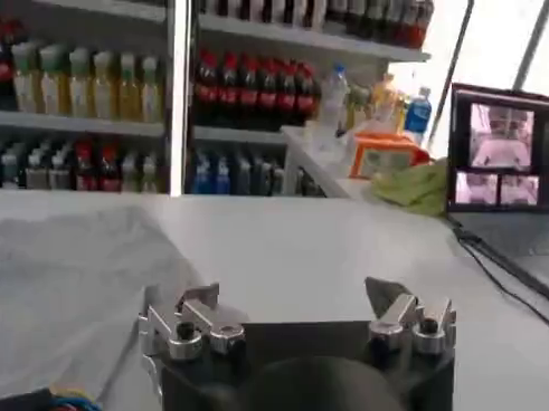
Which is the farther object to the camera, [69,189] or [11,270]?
[69,189]

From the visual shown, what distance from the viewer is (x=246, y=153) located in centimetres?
152.7

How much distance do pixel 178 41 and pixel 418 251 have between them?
899 mm

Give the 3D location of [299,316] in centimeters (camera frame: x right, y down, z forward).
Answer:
(2.6, 11.5, 38.0)

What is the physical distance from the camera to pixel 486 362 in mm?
355

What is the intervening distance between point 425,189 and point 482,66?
6.154 feet

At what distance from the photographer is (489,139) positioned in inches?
27.27

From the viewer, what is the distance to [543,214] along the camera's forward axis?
73.3 cm

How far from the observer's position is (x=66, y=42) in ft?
4.653

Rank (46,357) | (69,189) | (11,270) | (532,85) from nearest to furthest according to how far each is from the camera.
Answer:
(46,357) < (11,270) < (69,189) < (532,85)

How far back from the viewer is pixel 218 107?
1.315 meters

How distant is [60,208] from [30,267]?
0.459 feet

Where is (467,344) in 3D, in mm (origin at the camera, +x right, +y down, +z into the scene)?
(202, 145, 375)

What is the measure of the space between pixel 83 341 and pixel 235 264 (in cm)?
18.6

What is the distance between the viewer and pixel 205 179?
1.369 meters

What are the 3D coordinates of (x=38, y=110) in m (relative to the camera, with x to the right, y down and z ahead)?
(-0.739, -0.299, 1.178)

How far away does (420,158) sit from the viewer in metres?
0.932

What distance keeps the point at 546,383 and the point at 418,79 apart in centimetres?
158.5

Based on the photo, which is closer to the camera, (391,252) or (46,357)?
(46,357)

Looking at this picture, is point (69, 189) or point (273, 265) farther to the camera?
point (69, 189)

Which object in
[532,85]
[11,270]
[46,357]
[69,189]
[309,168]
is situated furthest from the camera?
[532,85]

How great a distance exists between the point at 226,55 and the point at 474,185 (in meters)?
1.046

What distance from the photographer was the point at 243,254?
475mm
